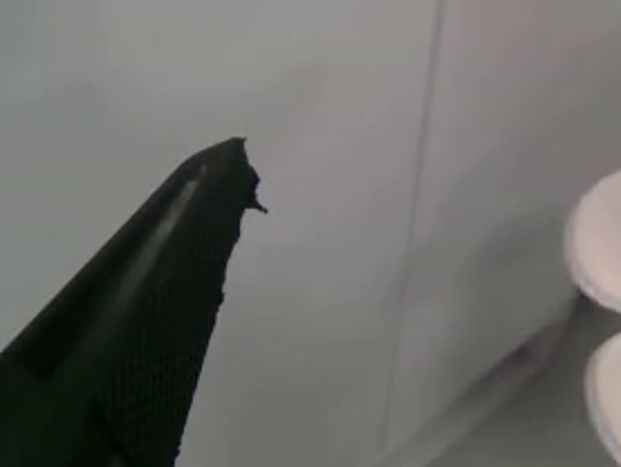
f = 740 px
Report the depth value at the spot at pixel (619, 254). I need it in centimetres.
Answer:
It's roughly 36.1 centimeters from the lens.
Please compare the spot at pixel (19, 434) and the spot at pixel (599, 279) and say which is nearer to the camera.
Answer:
The nearer one is the spot at pixel (19, 434).
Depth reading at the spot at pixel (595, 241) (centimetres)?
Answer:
Approximately 37.0 centimeters.
